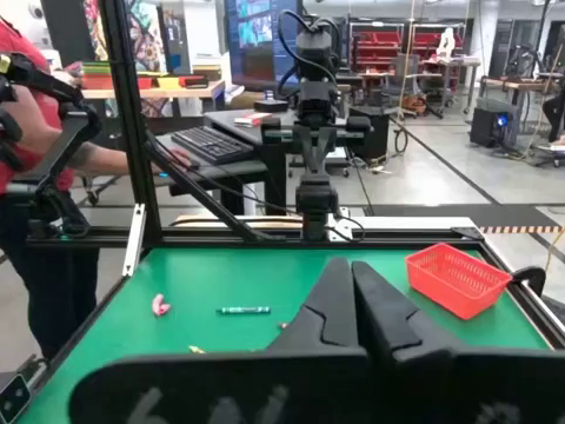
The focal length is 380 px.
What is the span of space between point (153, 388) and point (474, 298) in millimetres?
639

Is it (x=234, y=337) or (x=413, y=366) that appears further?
(x=234, y=337)

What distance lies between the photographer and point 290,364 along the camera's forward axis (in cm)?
3.8

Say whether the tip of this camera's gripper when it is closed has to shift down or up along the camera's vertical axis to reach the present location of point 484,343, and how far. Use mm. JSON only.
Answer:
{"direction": "down", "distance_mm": 178}

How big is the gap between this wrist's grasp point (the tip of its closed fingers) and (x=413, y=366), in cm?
5.3

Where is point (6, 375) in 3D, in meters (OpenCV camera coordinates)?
(-0.324, 0.192, 0.474)

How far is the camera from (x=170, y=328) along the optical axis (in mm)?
617

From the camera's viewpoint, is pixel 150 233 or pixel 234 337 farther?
pixel 150 233

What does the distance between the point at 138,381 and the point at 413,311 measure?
0.05 meters

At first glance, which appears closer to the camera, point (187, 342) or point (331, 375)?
point (331, 375)

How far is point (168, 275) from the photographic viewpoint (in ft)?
2.50

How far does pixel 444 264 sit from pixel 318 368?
2.573 ft

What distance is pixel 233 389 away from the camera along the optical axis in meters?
0.04

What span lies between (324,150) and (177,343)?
380 millimetres

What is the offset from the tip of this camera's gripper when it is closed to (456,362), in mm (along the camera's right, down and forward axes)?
(0, -2, -66)

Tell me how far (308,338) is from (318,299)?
1.6 cm

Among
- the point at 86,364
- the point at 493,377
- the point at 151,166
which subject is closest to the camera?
the point at 493,377

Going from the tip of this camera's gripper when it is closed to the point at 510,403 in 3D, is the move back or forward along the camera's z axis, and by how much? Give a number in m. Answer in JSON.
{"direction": "back", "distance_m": 0.071}

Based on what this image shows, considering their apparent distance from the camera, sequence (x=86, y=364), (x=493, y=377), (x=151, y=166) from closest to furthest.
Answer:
(x=493, y=377) → (x=86, y=364) → (x=151, y=166)

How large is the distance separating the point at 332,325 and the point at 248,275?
695 mm

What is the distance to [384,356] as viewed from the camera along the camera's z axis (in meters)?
0.07

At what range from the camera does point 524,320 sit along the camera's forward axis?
59.3cm

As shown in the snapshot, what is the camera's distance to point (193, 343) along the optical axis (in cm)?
58.1

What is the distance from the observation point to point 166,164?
0.85 m

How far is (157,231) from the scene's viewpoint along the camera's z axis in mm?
877

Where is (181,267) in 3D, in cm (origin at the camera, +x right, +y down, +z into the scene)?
(-19.9, 11.2, 78.3)

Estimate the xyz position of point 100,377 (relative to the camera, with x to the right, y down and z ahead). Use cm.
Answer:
(-1.8, 1.6, 3.9)
